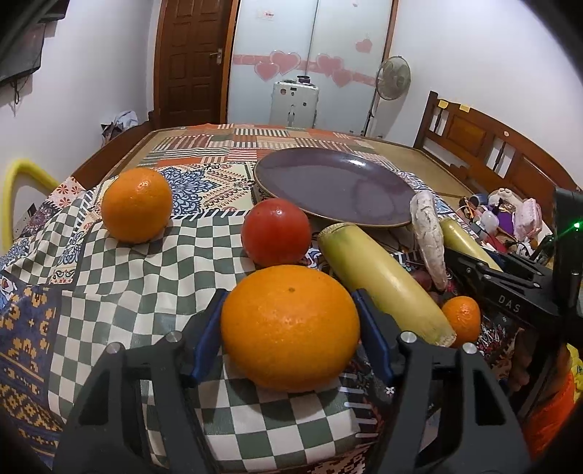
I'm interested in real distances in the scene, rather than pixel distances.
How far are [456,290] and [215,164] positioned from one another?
1.065 ft

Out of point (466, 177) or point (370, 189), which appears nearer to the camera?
point (370, 189)

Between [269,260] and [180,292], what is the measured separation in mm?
63

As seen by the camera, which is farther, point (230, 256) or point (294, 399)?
point (230, 256)

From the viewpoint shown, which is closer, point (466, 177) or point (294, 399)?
point (294, 399)

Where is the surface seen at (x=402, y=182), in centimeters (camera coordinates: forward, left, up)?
(26.7, -14.6, 7.1)

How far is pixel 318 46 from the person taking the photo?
149.2 centimetres

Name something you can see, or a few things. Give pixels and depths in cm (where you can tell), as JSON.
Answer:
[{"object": "large orange", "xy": [289, 326], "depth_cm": 7.5}, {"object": "empty purple plate", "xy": [333, 186], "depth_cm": 25.8}, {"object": "tomato", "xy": [276, 232], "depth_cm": 13.7}, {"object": "yellow hoop", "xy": [15, 182]}]

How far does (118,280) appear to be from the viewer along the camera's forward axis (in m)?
0.126

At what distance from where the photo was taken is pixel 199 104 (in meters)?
2.108

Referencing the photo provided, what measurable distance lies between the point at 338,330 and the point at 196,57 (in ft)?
9.206

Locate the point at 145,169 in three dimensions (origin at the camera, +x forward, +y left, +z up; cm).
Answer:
(15.5, 12.5, 5.6)

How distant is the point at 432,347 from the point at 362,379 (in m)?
0.055

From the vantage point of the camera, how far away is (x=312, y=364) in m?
0.072

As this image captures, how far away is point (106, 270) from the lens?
12.9cm

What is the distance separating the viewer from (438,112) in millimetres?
1208

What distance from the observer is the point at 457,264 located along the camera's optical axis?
163 mm

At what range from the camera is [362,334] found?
0.091 meters
